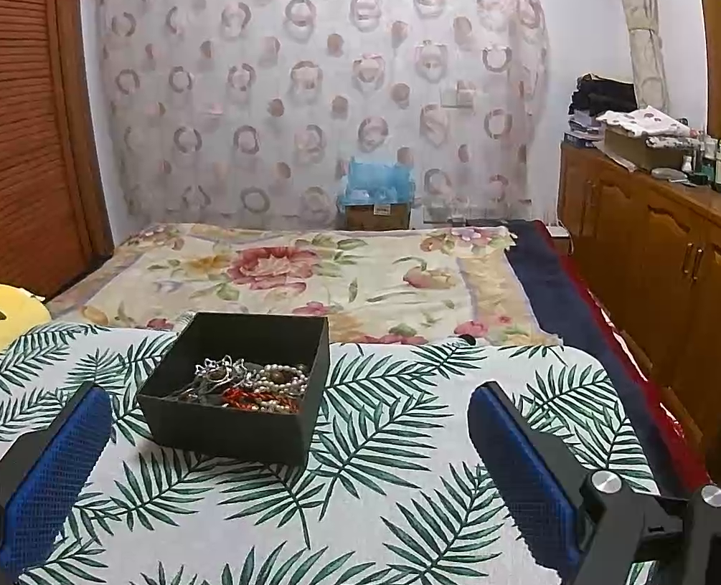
[request] From the black box at (238, 391), how far is the point at (52, 511)? Round it. Spell it out.
[reply] Twenty-nine centimetres
[request] what depth is the black box at (238, 391) at
Round it. Spell it out.
[reply] Thirty-five centimetres
[request] Distance from the point at (614, 216) to the point at (83, 235)? Round it. Spell it out.
[reply] Two hundred five centimetres
[request] the depth at the point at (614, 216)? Round it. Spell it out.
[reply] One hundred sixty-two centimetres
[request] Could you estimate how far the point at (407, 313) is from the camera? Round it. Spell it out.
[reply] One hundred five centimetres
[request] How far is the point at (83, 235) from where the picture was taken? Round it. Spell it out.
[reply] One hundred twenty-nine centimetres
